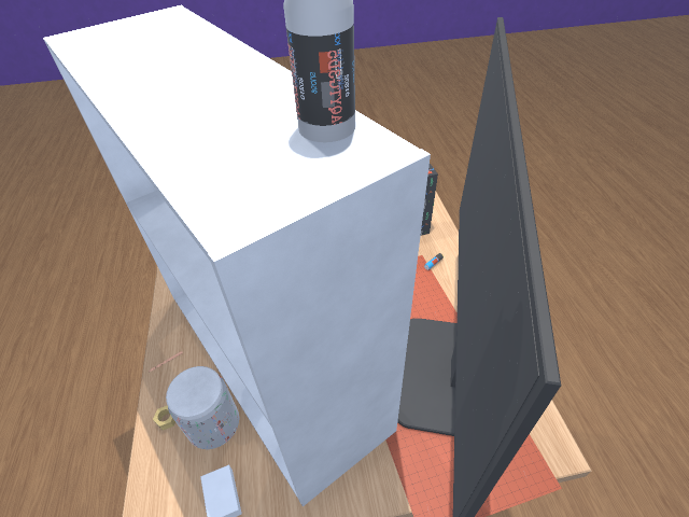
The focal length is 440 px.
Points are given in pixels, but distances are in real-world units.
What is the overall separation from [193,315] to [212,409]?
29.0 cm

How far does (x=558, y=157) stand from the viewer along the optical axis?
99.52 inches

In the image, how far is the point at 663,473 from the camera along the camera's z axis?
4.426ft

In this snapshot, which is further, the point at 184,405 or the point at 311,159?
the point at 184,405

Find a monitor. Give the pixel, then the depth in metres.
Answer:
[489,310], 0.421 metres

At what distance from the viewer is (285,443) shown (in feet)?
1.58

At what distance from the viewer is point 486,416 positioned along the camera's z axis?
379 mm

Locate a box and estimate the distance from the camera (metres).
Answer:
[221, 493], 0.639 metres

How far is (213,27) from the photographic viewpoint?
55.6 cm

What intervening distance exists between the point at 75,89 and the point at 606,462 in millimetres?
1664

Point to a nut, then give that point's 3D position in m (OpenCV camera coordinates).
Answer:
(160, 415), at (-0.310, 0.265, 0.743)

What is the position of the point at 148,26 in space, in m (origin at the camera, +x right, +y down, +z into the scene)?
(-0.254, -0.300, 0.568)

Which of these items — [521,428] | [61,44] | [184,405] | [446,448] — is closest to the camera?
[521,428]

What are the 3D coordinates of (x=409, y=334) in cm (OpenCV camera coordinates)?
(12.4, 14.4, 83.5)

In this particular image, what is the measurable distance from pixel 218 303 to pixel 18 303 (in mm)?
1837

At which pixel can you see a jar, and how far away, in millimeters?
(202,407), 630 millimeters

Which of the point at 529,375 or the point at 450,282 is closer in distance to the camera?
the point at 529,375

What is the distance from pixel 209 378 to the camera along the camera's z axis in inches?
26.06

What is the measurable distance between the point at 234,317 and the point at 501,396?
207 mm

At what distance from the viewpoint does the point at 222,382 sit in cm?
67.5

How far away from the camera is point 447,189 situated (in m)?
2.36
